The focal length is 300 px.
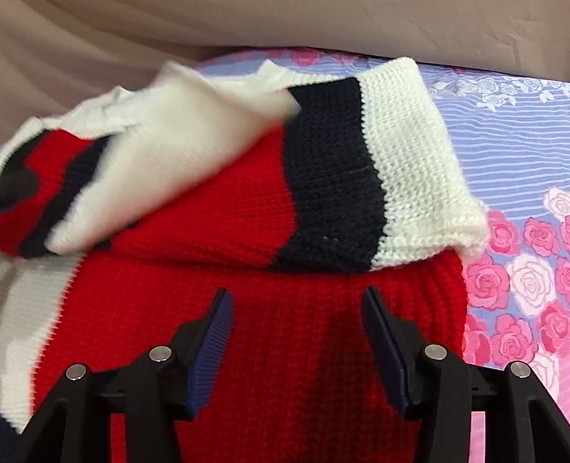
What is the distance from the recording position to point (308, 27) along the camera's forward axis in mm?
261

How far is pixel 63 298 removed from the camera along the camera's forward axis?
0.15 metres

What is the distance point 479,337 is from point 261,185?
5.26 inches

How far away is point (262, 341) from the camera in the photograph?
0.12 metres

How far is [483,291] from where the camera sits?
0.12 m

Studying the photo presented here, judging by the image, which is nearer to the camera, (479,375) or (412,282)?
(479,375)

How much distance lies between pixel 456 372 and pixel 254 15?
32.9 cm

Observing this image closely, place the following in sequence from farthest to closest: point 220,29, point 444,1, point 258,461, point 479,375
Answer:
point 220,29 > point 444,1 > point 258,461 > point 479,375

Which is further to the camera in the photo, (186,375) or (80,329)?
(80,329)

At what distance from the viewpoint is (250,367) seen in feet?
0.38

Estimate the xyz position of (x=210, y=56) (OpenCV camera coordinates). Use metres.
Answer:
(-0.101, -0.231, 0.345)

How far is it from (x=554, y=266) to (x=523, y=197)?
0.05m

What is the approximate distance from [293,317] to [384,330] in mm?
45

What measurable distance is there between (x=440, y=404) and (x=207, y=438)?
92mm

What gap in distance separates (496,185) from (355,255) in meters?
0.12

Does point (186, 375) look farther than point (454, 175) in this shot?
No

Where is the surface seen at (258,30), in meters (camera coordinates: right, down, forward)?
(-0.032, -0.218, 0.276)

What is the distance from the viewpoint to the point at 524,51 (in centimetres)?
20.9

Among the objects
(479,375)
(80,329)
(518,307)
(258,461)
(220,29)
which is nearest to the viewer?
(479,375)

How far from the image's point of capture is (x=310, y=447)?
0.300 ft

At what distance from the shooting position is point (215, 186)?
169mm

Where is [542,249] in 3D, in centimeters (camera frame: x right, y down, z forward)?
(14.7, 1.2, 12.6)

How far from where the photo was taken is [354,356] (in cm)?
10.9
